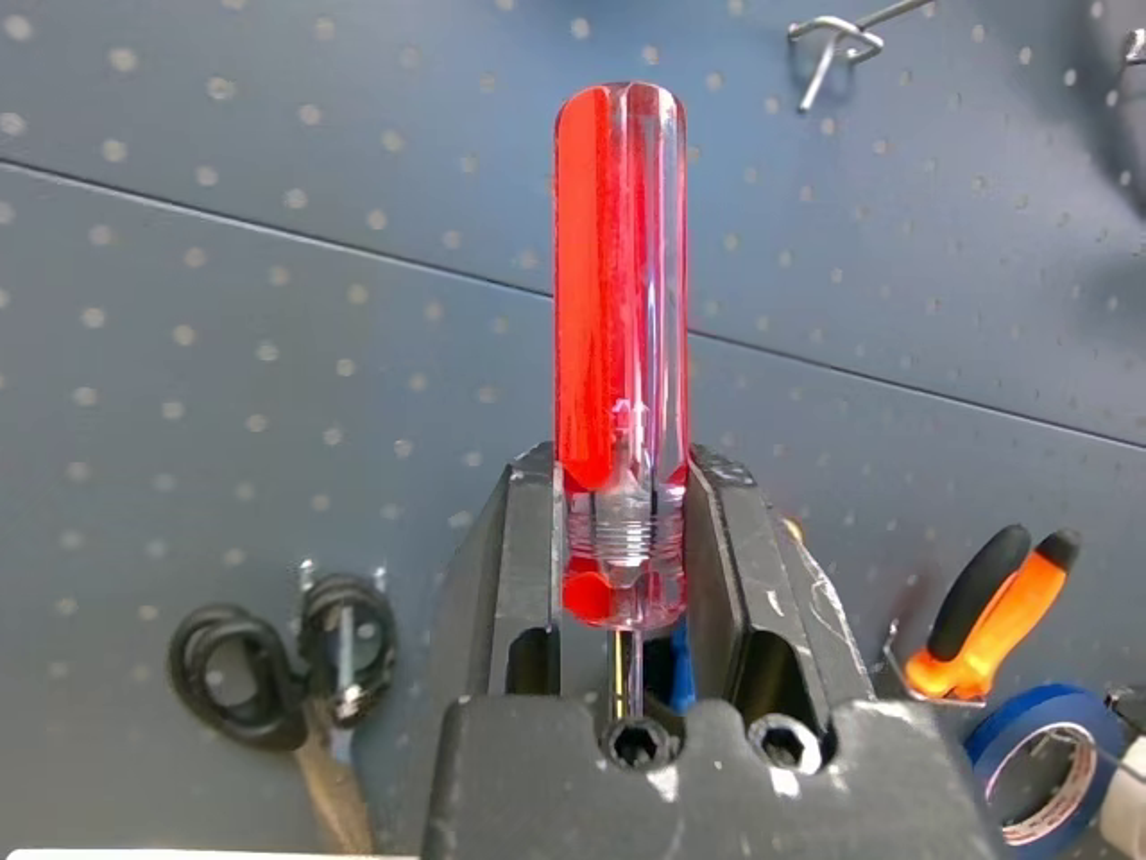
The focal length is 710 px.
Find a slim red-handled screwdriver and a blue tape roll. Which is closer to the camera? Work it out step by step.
Slim red-handled screwdriver: at (622, 341), depth: about 11.1 cm
Blue tape roll: at (1039, 773), depth: about 39.8 cm
Compare the depths: 11.1 < 39.8
Closer to the camera: slim red-handled screwdriver
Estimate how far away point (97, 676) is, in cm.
23.9
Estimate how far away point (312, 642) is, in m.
0.221
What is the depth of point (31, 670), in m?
0.233
